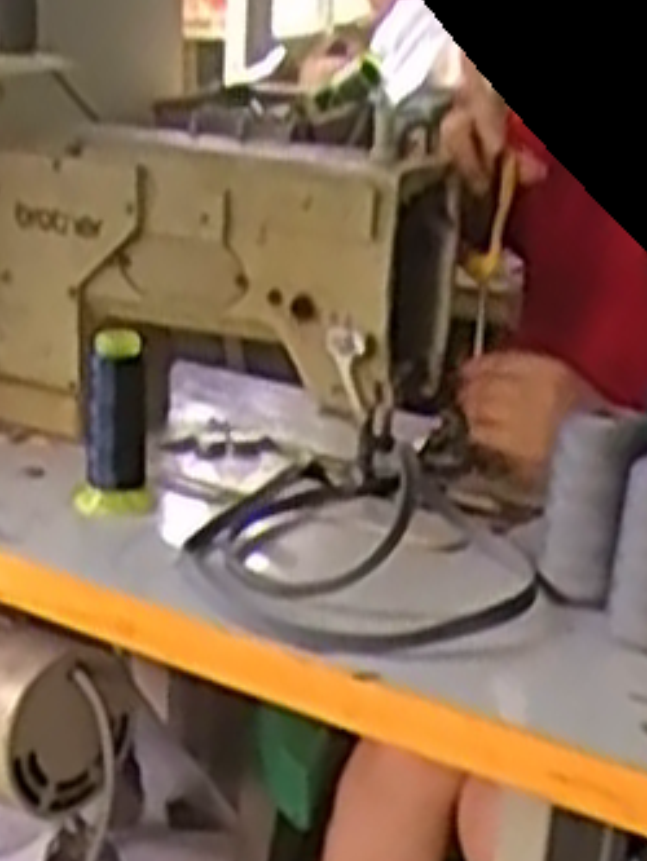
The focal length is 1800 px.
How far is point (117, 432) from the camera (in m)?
1.268
